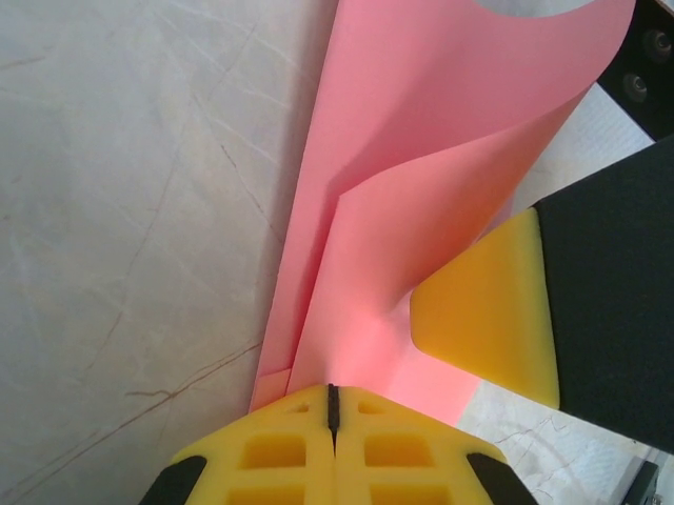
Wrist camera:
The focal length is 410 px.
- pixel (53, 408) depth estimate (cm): 6.1
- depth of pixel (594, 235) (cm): 6.5
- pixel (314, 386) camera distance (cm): 8.9
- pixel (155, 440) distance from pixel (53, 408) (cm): 1.8
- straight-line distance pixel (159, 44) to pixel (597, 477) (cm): 35.8
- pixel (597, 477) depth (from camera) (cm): 28.3
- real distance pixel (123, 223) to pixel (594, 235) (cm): 7.4
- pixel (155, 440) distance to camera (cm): 7.2
